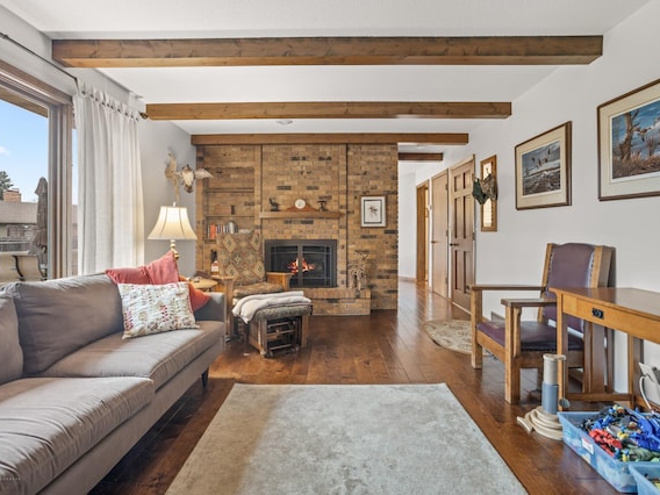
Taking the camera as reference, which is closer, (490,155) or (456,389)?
(456,389)

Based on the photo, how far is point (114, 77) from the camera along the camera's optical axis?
10.7 ft

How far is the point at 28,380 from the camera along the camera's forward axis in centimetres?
163

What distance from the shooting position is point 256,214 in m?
5.36

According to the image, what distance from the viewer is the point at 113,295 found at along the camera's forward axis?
7.73 feet

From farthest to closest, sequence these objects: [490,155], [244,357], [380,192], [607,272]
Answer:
[380,192]
[490,155]
[244,357]
[607,272]

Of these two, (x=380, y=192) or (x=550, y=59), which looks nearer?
(x=550, y=59)

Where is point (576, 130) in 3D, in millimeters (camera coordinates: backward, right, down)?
(-2904, 1886, -892)

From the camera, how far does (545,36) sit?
262cm

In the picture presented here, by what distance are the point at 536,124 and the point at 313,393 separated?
308 centimetres

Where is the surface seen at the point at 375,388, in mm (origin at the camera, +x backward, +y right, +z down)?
(-2603, 316, 976)

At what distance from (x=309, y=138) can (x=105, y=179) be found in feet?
9.23

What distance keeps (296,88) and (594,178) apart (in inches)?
100

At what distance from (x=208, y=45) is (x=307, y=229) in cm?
304

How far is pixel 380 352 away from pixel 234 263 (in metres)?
1.84

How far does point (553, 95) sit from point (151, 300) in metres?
3.54

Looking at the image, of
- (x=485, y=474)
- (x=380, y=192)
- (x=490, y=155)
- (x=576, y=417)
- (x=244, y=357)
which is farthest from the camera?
(x=380, y=192)

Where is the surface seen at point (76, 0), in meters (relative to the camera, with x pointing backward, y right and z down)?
(-2.20, -1.50, -1.46)

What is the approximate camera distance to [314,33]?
8.47ft

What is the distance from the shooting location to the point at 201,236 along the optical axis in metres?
5.37

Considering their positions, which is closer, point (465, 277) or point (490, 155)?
point (490, 155)

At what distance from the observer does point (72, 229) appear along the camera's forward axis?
2894 millimetres

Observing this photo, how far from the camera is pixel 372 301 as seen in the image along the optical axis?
5459mm
